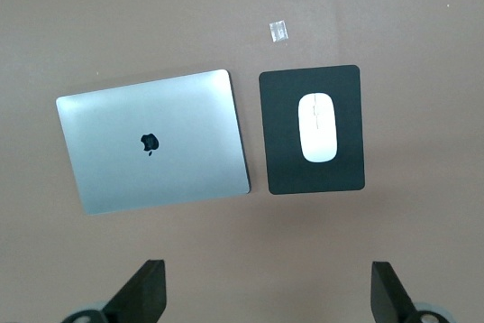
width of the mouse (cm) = 6.0
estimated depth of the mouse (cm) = 57.1
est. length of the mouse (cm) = 11.4
